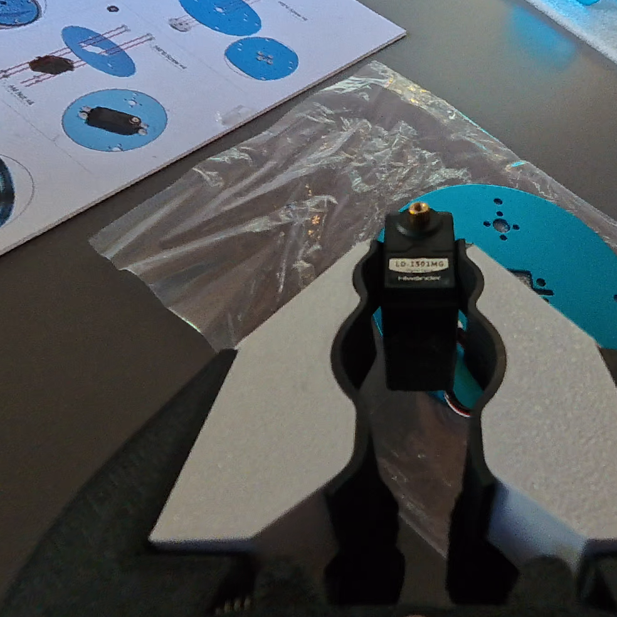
What distance separates pixel <447, 407> from the camera? Reply in plain English. -> It's about 6.9 in away.
Tell me the distance between pixel <218, 26> and pixel <609, 137>. Reply in plain English. -> I'd say 8.7 in.
Report the depth value at pixel <322, 158>. Reply in plain English. -> It's roughly 9.3 in from the lens.
